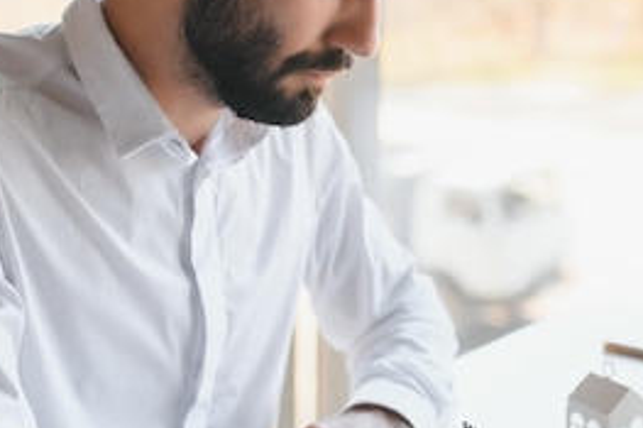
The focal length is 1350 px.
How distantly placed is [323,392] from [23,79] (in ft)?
3.82

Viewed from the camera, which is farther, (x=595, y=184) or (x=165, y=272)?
(x=595, y=184)

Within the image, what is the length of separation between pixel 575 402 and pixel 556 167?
105 centimetres

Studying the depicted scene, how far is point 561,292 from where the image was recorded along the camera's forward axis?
2.38 metres

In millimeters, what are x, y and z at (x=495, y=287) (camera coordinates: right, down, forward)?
(313, 132, 2415)

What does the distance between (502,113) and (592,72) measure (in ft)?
0.61

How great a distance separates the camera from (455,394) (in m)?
1.60

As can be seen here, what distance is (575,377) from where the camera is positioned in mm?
1662

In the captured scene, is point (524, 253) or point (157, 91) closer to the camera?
point (157, 91)

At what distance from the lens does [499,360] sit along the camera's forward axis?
5.67 ft

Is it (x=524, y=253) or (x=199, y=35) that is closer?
(x=199, y=35)

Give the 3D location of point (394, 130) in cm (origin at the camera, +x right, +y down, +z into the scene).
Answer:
(13, -15, 238)

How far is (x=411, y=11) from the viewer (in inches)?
94.2

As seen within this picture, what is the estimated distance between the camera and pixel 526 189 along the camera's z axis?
2.40 meters

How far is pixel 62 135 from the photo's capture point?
53.2 inches

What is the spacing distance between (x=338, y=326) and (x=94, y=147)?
50 cm

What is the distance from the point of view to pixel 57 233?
1332 millimetres

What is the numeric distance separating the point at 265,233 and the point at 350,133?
70 centimetres

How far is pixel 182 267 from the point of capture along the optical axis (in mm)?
1433

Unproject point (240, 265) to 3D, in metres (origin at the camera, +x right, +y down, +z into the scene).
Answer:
(-0.09, 0.06, 1.53)

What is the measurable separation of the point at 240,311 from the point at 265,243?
9cm
